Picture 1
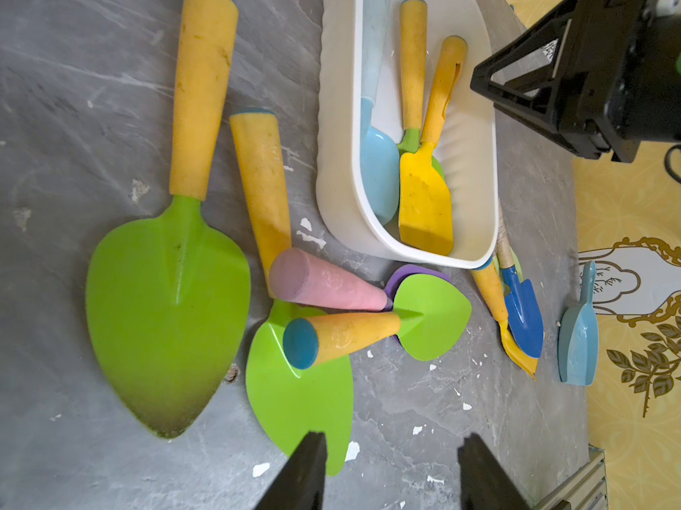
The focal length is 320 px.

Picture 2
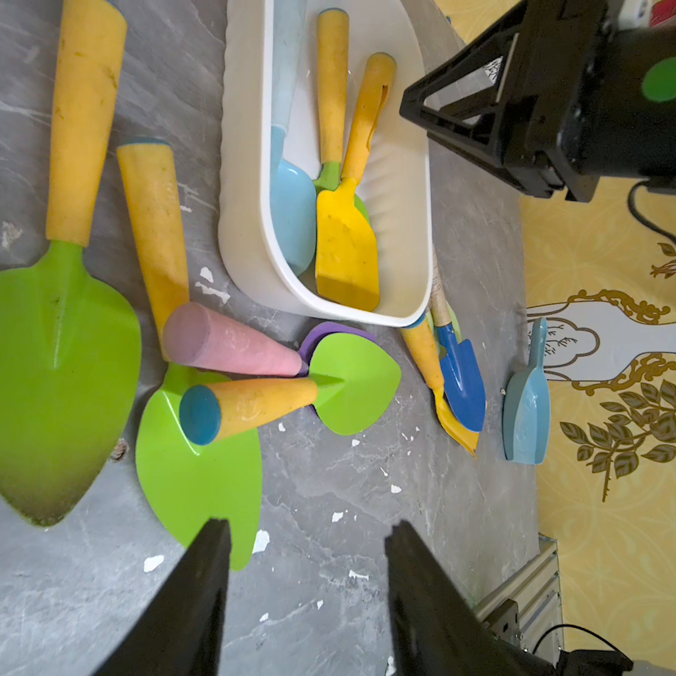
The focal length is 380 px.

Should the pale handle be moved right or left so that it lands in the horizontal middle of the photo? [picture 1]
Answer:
Right.
